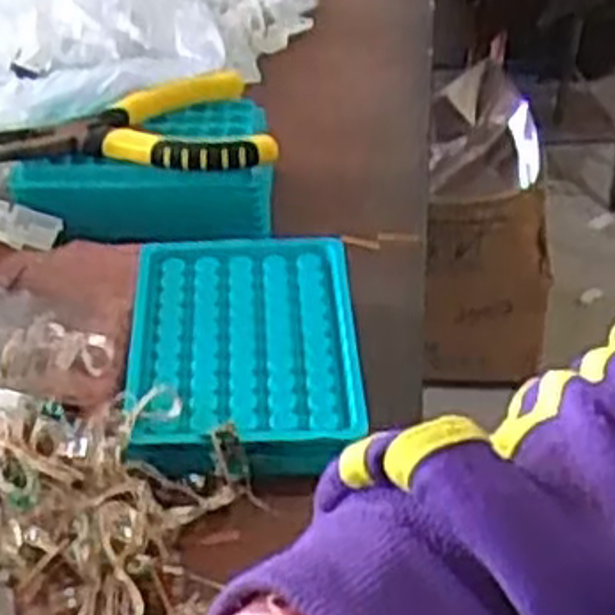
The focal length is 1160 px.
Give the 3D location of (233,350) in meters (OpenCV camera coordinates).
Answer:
(-0.032, 0.018, 0.494)

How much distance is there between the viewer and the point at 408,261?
0.60 meters

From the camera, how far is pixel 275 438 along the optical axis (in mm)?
453

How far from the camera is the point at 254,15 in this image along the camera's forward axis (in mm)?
832

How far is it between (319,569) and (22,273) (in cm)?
33.0

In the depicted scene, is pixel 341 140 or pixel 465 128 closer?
pixel 341 140

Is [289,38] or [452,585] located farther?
[289,38]

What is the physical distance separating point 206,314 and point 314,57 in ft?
1.17

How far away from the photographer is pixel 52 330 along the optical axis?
509 millimetres

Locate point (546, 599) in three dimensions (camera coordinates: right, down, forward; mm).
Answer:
(56, 68, 280)

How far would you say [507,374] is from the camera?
1533 mm

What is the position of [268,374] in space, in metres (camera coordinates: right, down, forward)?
(-0.016, 0.028, 0.481)

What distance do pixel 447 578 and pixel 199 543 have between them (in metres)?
0.17

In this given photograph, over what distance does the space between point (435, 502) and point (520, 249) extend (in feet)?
3.88

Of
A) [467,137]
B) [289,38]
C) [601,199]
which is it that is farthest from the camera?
[601,199]

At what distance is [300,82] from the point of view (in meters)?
0.79

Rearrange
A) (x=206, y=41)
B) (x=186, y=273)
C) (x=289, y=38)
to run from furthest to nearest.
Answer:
(x=289, y=38) → (x=206, y=41) → (x=186, y=273)

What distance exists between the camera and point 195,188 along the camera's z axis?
1.915 feet

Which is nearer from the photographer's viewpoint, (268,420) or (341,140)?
(268,420)

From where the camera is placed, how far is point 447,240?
1.45 m

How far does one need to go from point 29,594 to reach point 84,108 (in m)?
0.29

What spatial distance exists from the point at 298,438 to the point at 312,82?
0.39 meters

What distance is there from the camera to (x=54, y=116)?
60.1cm
